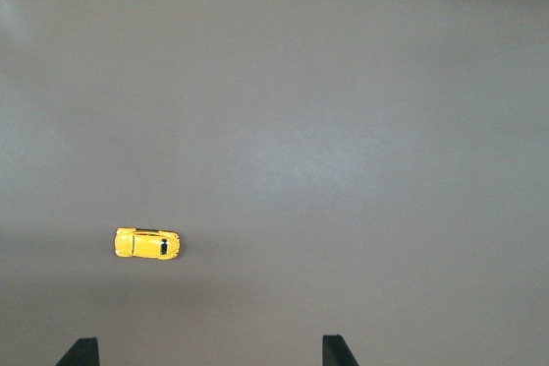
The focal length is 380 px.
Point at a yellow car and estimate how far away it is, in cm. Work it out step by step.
Pixel: (133, 241)
Opposite edges: (115, 241), (178, 245)
Apparent span = √((178 − 115)² + (245 − 241)²) = 63 px
Actual span ≈ 10.2 cm
Distance from the camera = focal length × actual span / apparent span = 380 × 10.2 / 63 = 61.5 cm
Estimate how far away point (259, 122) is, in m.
0.629
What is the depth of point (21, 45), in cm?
63.5
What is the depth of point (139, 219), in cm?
63.8
